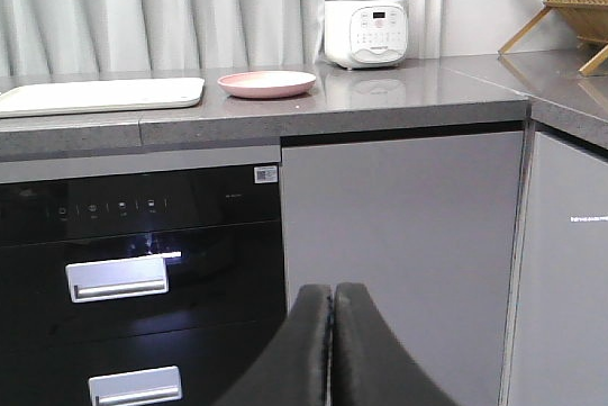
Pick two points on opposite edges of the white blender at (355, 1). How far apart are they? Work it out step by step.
Real span: about 20.3 cm
Endpoints: (325, 1), (407, 1)
Apparent span = 407 - 325 = 82 px
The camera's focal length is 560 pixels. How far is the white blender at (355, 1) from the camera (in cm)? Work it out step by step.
Depth = focal length * real span / apparent span = 560 * 20.3 / 82 = 138.6 cm
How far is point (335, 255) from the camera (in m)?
1.06
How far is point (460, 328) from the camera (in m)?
1.18
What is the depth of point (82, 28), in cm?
141.9
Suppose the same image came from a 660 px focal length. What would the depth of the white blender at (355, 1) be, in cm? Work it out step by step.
Depth = focal length * real span / apparent span = 660 * 20.3 / 82 = 163.4 cm
